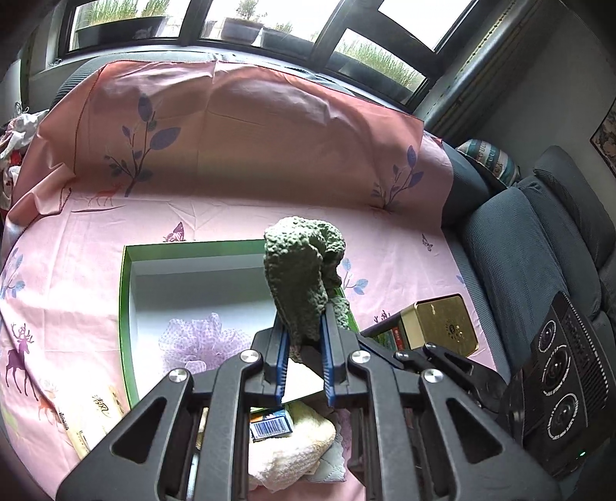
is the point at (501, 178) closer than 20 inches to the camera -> No
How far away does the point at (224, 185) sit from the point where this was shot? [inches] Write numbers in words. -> Sixteen inches
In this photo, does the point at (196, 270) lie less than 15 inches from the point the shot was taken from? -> Yes
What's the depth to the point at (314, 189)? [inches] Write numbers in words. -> Twenty inches
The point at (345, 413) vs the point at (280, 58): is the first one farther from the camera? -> No
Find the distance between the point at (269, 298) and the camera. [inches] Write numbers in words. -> Thirteen inches
